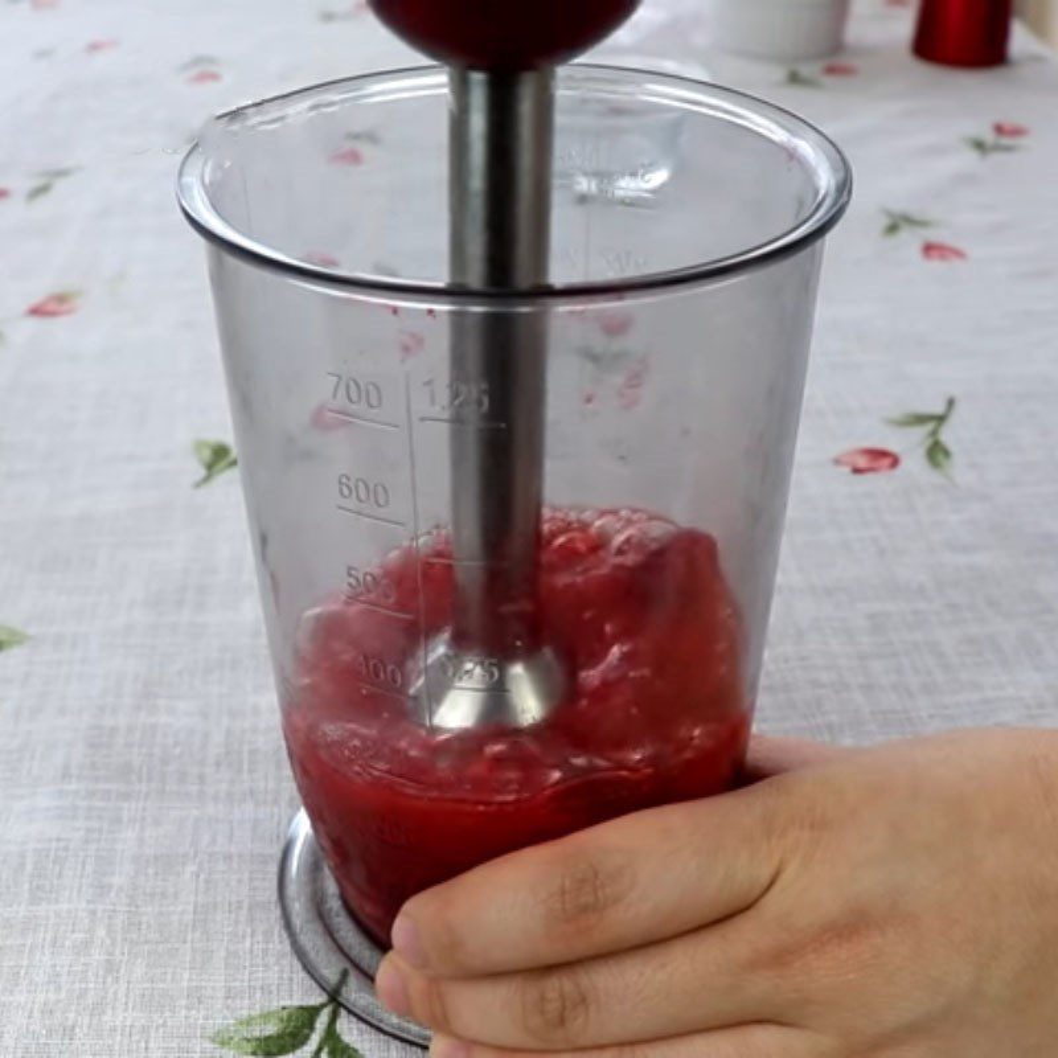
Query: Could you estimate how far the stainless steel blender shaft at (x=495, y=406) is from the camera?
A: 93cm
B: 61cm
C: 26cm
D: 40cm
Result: D: 40cm
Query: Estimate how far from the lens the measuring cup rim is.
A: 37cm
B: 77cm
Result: A: 37cm
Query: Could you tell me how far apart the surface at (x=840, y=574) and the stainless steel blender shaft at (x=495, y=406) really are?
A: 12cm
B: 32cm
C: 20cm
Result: C: 20cm
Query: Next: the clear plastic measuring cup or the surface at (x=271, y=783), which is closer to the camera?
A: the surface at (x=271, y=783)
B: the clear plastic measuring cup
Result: B: the clear plastic measuring cup
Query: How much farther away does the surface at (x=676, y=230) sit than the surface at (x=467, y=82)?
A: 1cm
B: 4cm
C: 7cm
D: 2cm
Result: C: 7cm
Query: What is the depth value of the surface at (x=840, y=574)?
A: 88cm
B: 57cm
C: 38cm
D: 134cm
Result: B: 57cm
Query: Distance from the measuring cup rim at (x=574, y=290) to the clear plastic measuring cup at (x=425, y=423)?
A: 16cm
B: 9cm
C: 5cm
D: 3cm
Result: C: 5cm
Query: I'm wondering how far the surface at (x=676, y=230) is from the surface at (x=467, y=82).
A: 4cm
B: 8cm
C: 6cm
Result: B: 8cm
